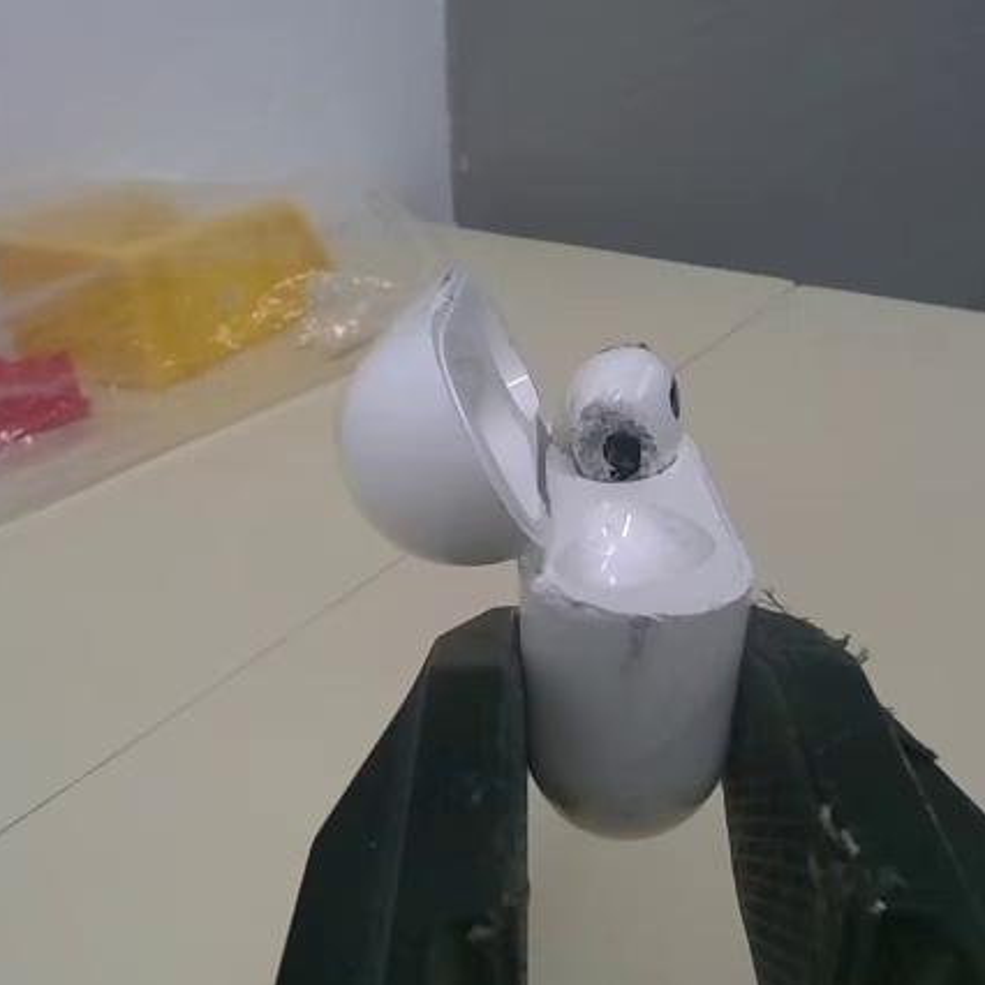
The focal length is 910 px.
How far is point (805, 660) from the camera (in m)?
0.075
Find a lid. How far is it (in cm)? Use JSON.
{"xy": [445, 438], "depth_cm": 7.2}
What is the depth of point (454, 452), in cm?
7.2
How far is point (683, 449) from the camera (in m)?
0.085
